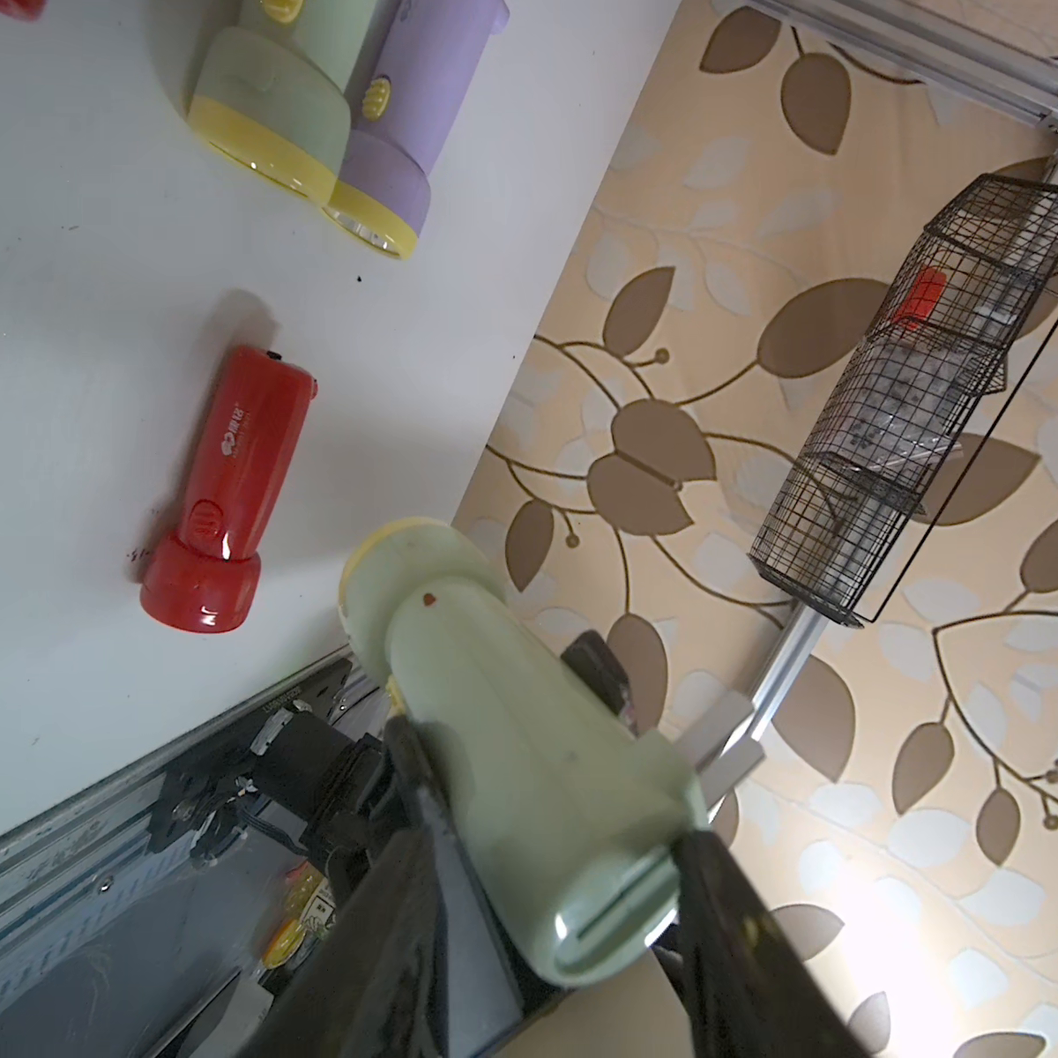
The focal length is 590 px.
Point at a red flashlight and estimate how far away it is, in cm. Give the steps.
Position in the image: (205, 567)
Edge pixels: (182, 629), (284, 363)
Span in pixels = √((284 − 182)² + (629 − 363)²) = 285 px
True span ≈ 12.0 cm
Depth = focal length × true span ÷ span in pixels = 590 × 12.0 ÷ 285 = 24.8 cm
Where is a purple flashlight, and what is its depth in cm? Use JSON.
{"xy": [406, 112], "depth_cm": 25.0}
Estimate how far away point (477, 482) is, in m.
0.755
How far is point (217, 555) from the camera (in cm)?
26.7
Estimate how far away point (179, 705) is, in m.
0.350
